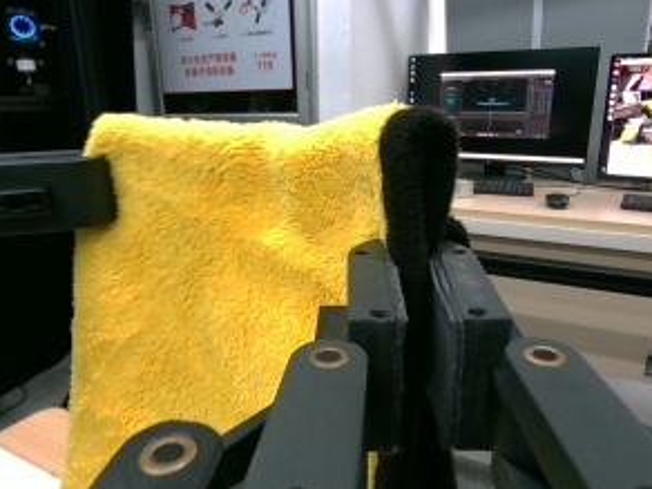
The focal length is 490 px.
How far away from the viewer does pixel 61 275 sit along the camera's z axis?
69.18 inches

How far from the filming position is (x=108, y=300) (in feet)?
0.582

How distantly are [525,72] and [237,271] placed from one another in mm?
1582

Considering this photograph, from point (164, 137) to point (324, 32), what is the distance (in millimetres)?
1309

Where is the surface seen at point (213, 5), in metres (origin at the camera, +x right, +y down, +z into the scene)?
(-0.337, -0.721, 1.492)

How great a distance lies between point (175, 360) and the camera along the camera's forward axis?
0.176 metres

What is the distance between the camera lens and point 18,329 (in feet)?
5.473

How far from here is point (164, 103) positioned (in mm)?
1689

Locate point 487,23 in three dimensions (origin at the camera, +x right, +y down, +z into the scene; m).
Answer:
(0.588, -0.802, 1.717)

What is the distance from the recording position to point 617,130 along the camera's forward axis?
53.56 inches

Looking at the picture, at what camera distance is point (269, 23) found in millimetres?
1417

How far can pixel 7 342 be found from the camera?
5.411 ft

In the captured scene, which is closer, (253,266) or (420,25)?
(253,266)

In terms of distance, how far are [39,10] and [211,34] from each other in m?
0.460

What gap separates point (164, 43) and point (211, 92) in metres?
0.235

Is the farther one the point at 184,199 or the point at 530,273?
the point at 530,273

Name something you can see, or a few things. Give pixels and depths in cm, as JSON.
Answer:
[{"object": "yellow cloth", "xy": [226, 304], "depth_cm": 17.0}]

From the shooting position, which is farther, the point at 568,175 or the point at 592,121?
the point at 568,175
